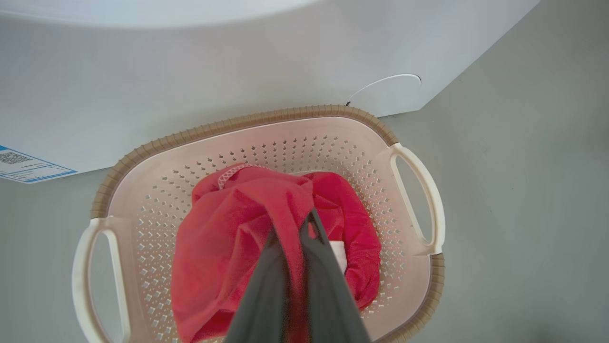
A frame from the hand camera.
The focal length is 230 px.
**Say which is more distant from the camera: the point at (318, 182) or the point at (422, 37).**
My answer is the point at (318, 182).

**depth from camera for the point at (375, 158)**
Looks like 24.3 cm.

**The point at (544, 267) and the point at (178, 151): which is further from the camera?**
That would be the point at (544, 267).

